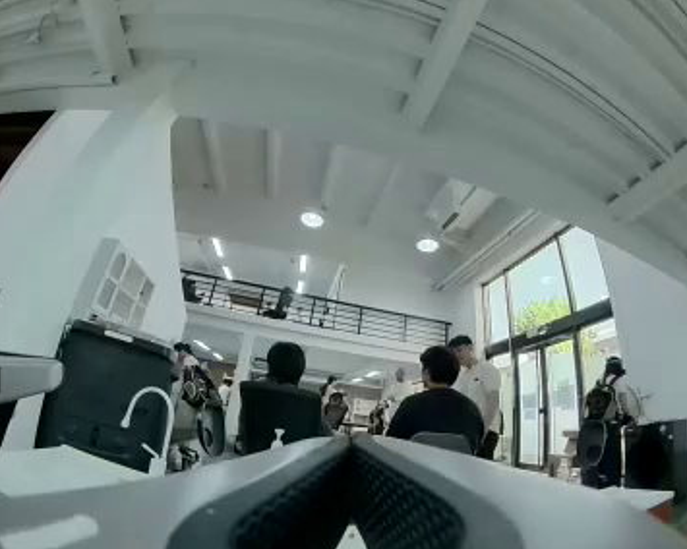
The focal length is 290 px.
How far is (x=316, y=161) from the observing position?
19.734 ft

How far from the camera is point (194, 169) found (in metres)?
6.42

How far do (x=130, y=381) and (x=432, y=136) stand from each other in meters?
2.08

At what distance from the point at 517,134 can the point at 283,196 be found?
600.3 centimetres

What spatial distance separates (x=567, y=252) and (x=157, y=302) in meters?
6.86

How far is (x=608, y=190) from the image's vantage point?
6.008 ft

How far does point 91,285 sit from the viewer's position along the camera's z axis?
202.4cm

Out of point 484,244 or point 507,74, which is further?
point 484,244

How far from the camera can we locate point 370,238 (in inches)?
296.41

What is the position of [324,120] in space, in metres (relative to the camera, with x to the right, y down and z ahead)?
(-0.116, -0.902, 1.607)

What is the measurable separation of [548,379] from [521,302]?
1.82 m

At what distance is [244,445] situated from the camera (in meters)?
1.44

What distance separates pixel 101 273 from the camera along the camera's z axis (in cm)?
208.2

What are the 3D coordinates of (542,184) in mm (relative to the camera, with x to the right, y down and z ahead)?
(1430, -670, 1815)

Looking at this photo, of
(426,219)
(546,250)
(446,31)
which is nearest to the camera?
(446,31)

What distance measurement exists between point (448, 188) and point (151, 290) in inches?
212.54

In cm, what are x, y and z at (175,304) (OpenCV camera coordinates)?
(-258.7, 43.5, 412.1)

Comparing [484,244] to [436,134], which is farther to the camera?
[484,244]

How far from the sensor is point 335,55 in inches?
56.12

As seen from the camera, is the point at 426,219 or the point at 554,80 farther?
the point at 426,219

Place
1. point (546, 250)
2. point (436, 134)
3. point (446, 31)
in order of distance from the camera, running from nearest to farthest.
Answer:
point (446, 31) → point (436, 134) → point (546, 250)

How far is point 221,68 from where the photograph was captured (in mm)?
1529

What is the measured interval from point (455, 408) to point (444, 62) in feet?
5.76
